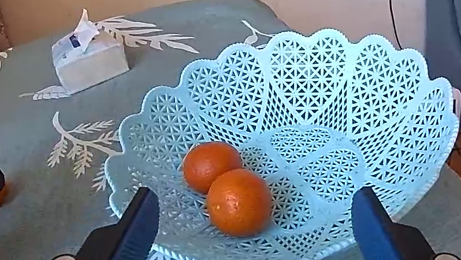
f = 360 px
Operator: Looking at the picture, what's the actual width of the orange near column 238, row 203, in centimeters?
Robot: 3.7
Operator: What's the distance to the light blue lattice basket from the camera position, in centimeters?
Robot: 28.0
